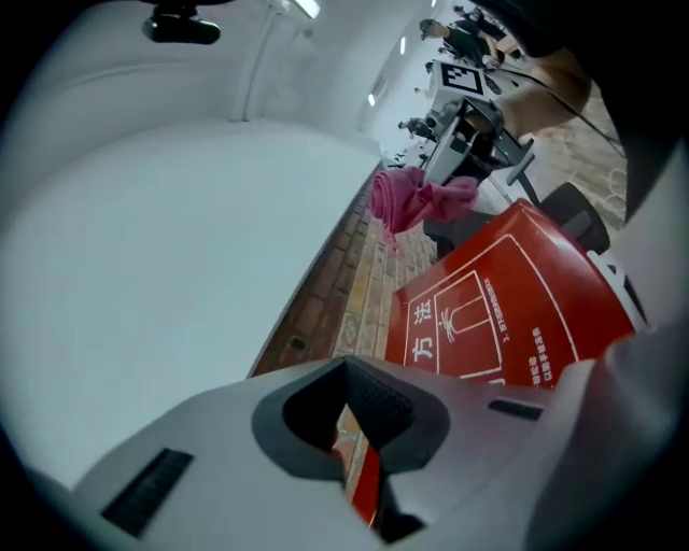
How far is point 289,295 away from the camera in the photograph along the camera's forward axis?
0.272 metres

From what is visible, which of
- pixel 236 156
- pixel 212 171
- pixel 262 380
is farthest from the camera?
pixel 236 156

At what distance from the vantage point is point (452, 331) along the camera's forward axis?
111 mm

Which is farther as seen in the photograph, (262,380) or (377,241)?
(377,241)

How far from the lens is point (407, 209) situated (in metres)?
0.175

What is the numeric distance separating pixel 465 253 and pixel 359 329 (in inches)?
14.43

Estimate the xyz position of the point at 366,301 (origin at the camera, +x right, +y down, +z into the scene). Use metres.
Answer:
(0.078, 0.085, 0.523)

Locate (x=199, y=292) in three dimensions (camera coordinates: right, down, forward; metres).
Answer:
(-0.226, 0.025, 0.206)

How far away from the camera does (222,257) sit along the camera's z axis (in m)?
0.258

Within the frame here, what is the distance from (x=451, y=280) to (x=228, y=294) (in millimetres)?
301

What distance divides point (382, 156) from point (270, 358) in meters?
3.315

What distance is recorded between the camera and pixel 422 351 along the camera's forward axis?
130 millimetres

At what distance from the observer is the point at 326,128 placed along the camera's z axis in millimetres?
2187

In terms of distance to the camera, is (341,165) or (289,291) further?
(341,165)

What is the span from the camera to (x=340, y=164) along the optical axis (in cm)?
97.2

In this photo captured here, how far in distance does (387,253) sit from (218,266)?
67.5 centimetres

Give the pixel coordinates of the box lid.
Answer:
(506, 302)

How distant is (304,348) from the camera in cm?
36.0
